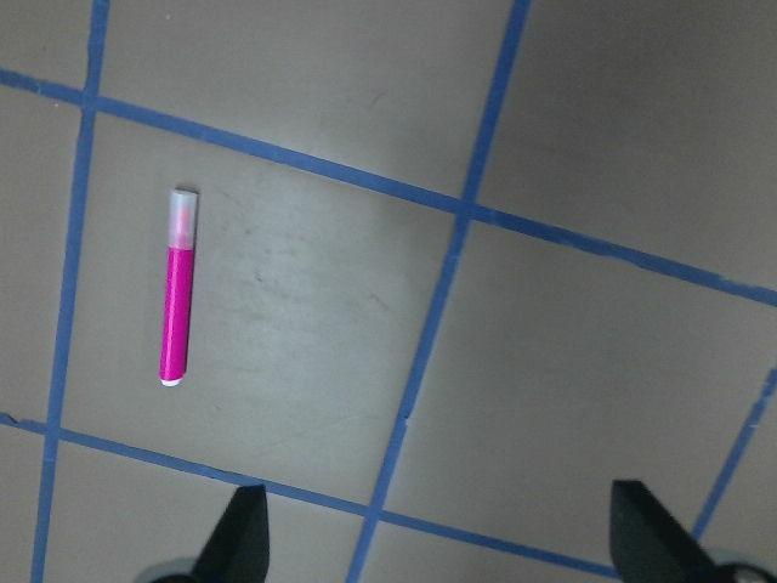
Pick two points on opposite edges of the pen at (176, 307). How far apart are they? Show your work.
Physical size ≈ 13.6 cm
Edge pixels: (172, 386), (184, 190)
Apparent size = √((184 − 172)² + (386 − 190)²) = 196 px
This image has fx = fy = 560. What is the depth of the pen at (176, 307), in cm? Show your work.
Distance from the camera = focal length × physical size ÷ apparent size = 560 × 13.6 ÷ 196 = 38.9 cm
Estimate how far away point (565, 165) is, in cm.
35.7
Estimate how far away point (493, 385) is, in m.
0.401
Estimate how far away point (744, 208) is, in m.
0.363
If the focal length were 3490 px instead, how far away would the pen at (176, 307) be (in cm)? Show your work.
Distance from the camera = focal length × physical size ÷ apparent size = 3490 × 13.6 ÷ 196 = 242.2 cm
